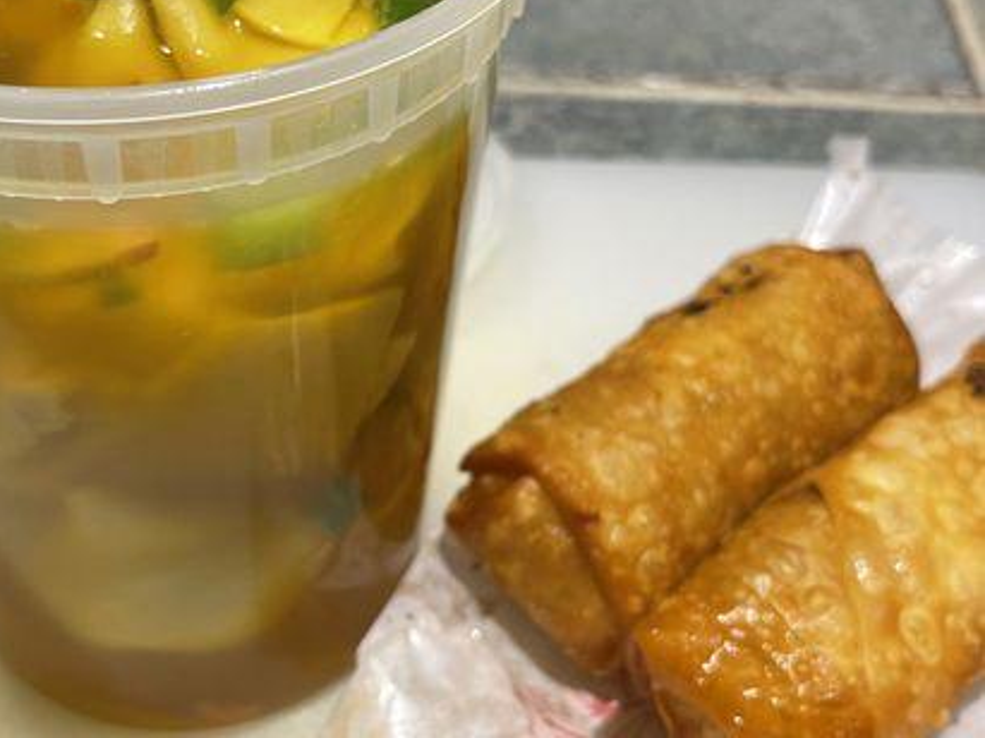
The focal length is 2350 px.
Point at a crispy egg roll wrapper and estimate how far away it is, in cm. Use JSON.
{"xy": [679, 439], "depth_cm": 43.6}
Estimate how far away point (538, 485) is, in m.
0.43
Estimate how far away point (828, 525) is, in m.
0.42
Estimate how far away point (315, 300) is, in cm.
37.8
